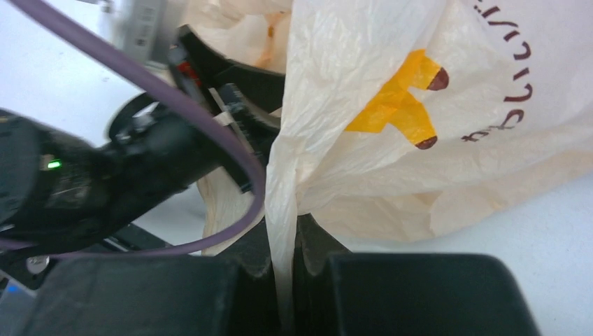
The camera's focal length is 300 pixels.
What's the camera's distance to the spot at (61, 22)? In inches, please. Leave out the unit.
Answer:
4.4
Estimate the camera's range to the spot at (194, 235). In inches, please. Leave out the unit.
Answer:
12.6
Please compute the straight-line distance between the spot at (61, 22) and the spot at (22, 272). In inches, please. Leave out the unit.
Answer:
14.8
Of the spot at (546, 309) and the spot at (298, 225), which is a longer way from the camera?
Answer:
spot at (546, 309)
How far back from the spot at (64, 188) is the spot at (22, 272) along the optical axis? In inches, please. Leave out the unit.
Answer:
8.1
